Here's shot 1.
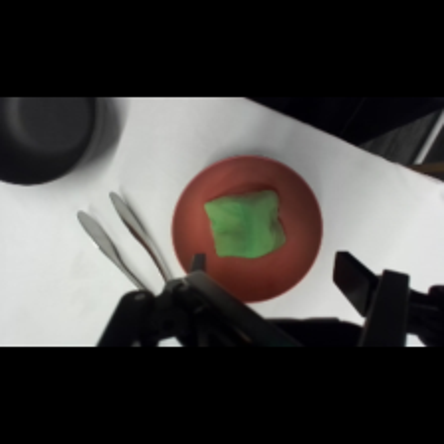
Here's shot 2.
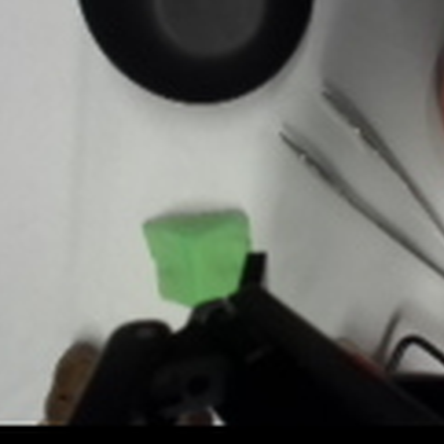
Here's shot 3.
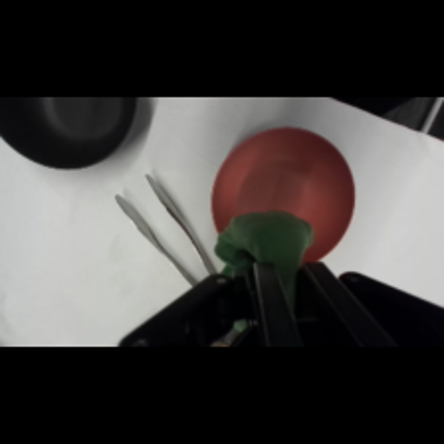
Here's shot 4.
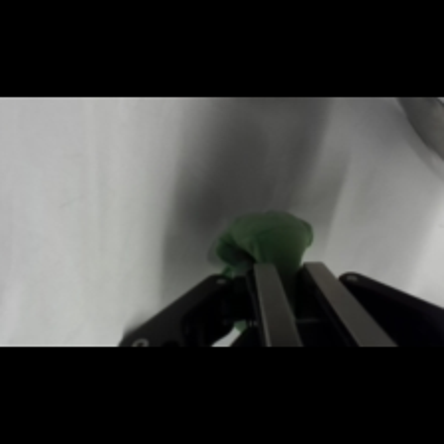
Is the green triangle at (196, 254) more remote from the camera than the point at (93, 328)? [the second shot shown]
no

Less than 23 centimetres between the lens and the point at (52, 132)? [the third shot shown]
no

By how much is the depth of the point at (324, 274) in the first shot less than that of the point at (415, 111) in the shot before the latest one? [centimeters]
91.9 centimetres

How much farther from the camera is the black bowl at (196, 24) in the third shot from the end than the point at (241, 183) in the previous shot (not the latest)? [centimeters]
5.6 centimetres

